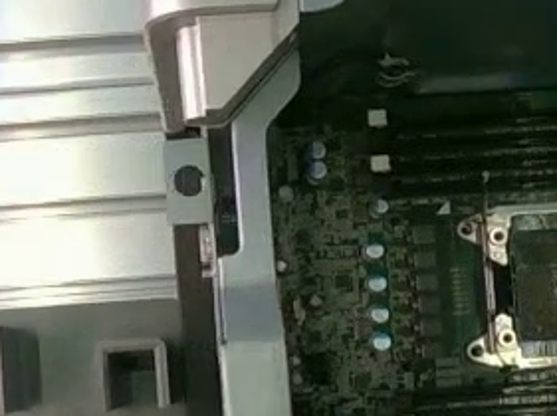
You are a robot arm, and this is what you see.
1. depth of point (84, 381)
35.4 centimeters.
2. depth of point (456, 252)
36.6 centimeters.
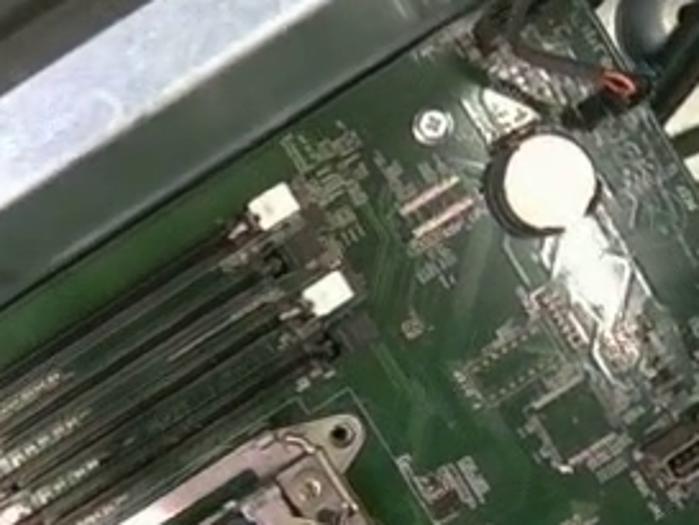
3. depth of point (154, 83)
7.4 centimeters.
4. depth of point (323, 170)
22.7 centimeters.
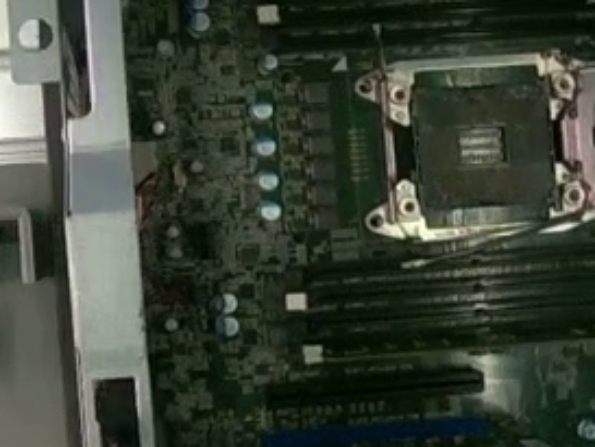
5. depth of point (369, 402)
37.0 centimeters.
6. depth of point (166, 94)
35.4 centimeters.
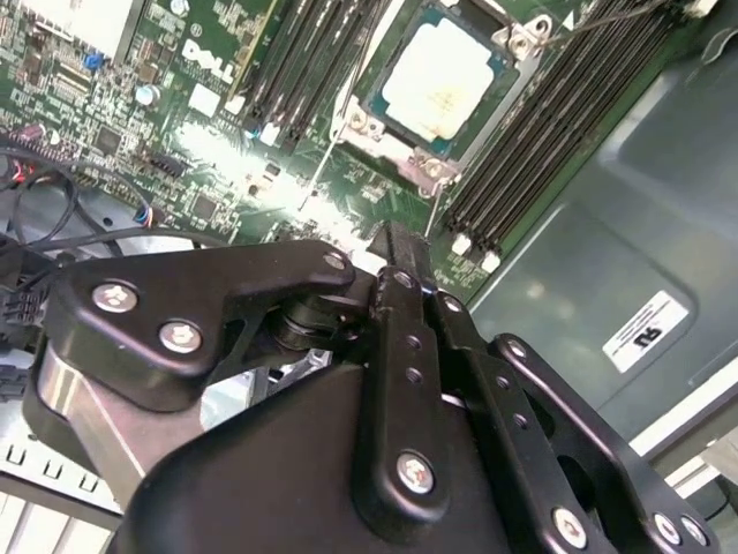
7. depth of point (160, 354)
6.4 centimeters.
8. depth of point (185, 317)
7.3 centimeters.
